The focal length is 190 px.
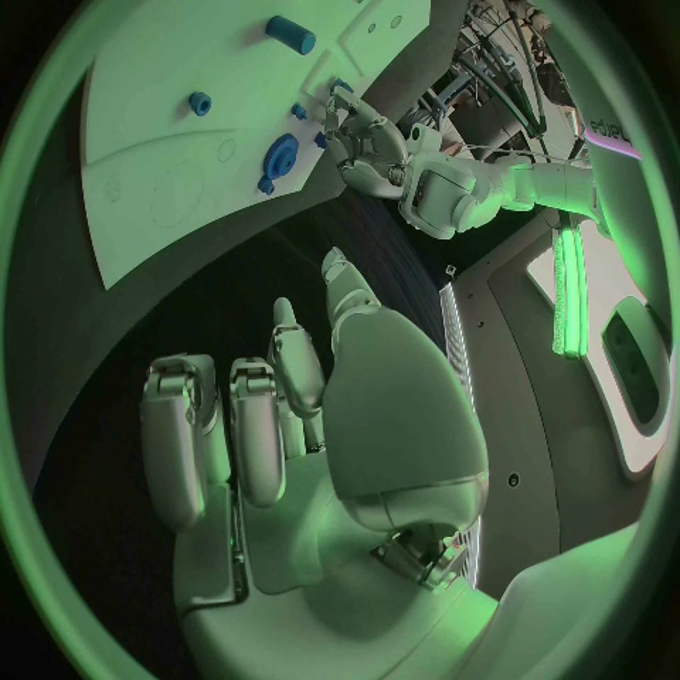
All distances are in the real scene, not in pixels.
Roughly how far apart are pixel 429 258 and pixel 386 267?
3.719 feet

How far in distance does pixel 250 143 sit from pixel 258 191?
96 millimetres

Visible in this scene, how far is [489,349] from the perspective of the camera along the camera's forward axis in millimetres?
1462

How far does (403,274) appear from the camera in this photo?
1.96m

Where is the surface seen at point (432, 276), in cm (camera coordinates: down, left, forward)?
(-73.6, -142.8, 251.8)

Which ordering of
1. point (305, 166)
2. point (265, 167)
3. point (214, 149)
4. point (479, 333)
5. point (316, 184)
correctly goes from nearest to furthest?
point (214, 149) → point (265, 167) → point (305, 166) → point (316, 184) → point (479, 333)

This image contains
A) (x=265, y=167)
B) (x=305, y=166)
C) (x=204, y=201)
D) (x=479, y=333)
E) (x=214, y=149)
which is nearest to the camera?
(x=214, y=149)

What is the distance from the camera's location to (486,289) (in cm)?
184.5

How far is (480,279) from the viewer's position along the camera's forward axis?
201.0cm

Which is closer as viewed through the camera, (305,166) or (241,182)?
(241,182)

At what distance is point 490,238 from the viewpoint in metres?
2.06

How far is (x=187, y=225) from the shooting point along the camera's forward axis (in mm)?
170

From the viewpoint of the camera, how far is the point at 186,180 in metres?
0.13

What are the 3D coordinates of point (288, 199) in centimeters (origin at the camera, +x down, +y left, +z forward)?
(-25.3, 10.5, 37.8)

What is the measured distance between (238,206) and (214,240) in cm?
5.9

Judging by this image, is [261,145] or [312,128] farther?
[312,128]

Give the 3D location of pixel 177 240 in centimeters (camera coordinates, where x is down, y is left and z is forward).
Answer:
(-9.9, 19.4, 17.7)

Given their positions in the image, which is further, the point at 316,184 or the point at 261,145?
the point at 316,184

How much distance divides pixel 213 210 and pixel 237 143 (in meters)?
0.08

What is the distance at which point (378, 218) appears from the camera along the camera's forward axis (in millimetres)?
2037

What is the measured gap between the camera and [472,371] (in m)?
1.51

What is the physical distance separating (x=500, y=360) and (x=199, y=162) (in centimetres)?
199.8

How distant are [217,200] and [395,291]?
1.73 m
